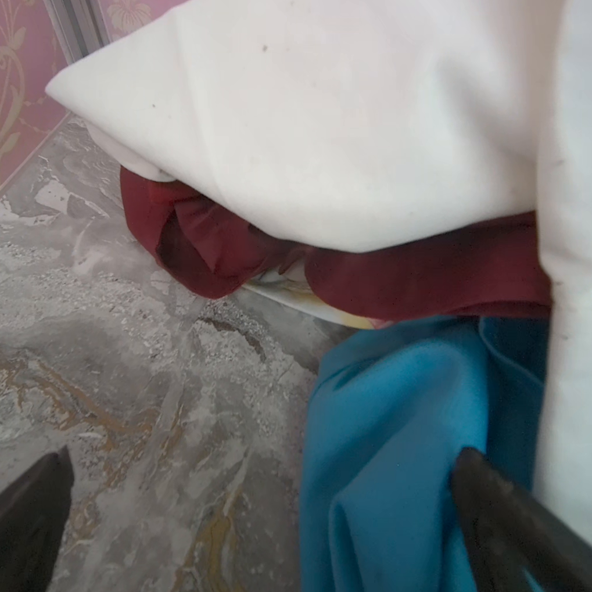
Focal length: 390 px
Question: how much sideways and how much vertical for the gripper to target the dark red garment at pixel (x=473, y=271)
In inches, please.
Answer: 2.4 in right, 1.3 in up

Question: Is the cloth at pixel (x=430, y=387) right of the gripper or left of it?
Answer: right

Question: What advance is still needed to bring the fingertips level with the dark red garment? In inches, please.
Answer: 1.3 in

